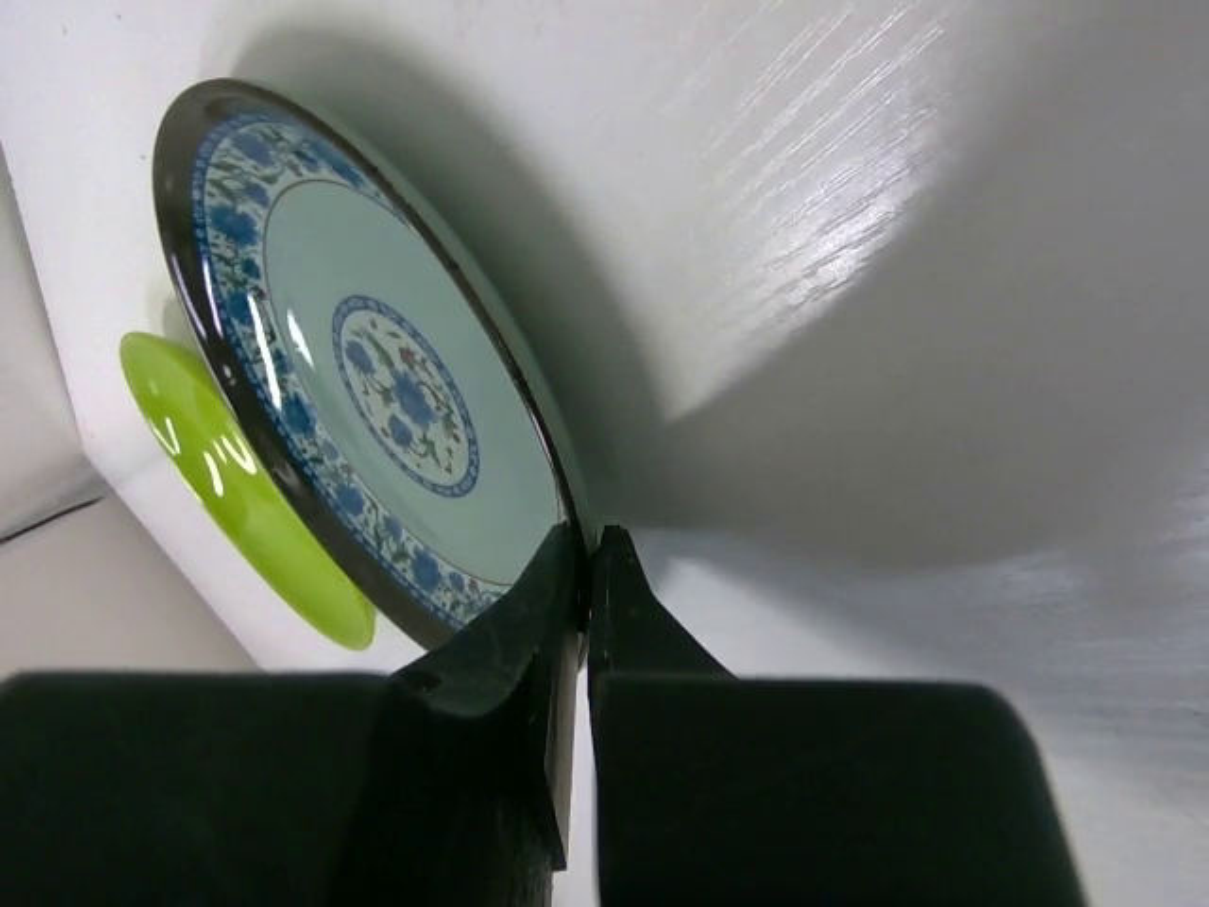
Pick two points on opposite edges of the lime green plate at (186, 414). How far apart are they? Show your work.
Actual span: about 15.2 cm
Opposite edges: (132, 332), (352, 649)
Span in pixels = sqrt((352 - 132)^2 + (649 - 332)^2) = 386 px
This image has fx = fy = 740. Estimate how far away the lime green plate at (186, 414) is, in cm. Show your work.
Distance = focal length * actual span / span in pixels = 740 * 15.2 / 386 = 29.1 cm
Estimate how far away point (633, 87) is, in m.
0.096
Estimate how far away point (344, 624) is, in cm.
30.8
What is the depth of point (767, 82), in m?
0.084
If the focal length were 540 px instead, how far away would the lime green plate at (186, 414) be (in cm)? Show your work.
Distance = focal length * actual span / span in pixels = 540 * 15.2 / 386 = 21.3 cm
